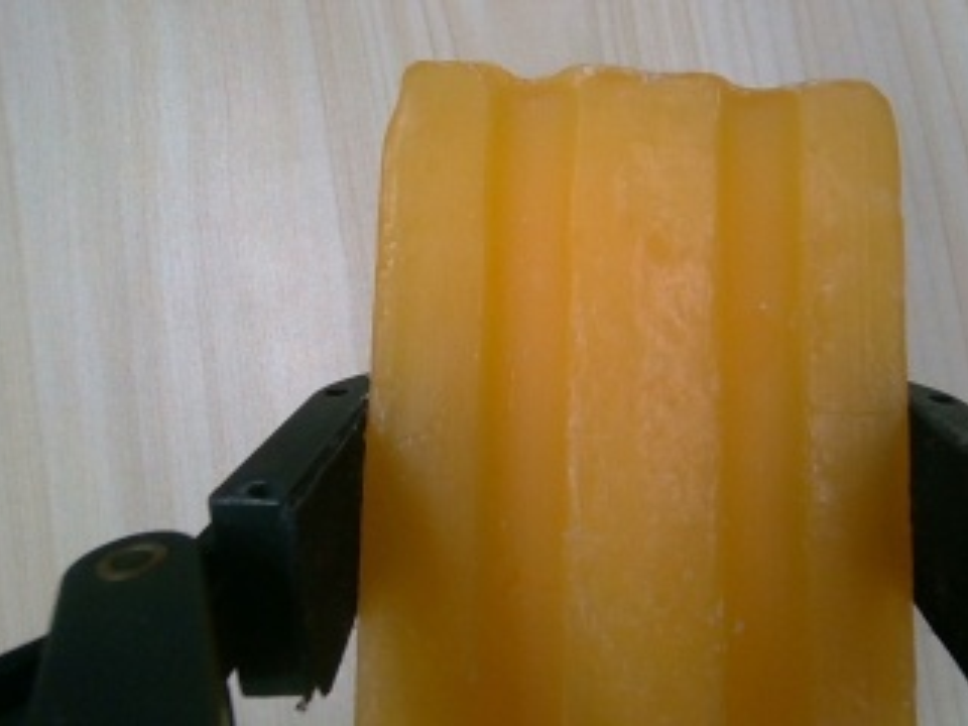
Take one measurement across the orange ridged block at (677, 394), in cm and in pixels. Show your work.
Real size ~ 6.5 cm
Edge pixels: (373, 394), (902, 394)
Size in the image = 902 - 373 = 529 px
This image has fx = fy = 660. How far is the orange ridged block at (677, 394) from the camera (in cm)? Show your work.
Depth = focal length * real size / size in the image = 660 * 6.5 / 529 = 8.1 cm
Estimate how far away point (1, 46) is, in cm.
17.6
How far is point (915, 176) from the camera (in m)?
0.18
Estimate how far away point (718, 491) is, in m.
0.08
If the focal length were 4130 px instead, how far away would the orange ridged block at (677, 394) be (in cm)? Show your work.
Depth = focal length * real size / size in the image = 4130 * 6.5 / 529 = 50.7 cm
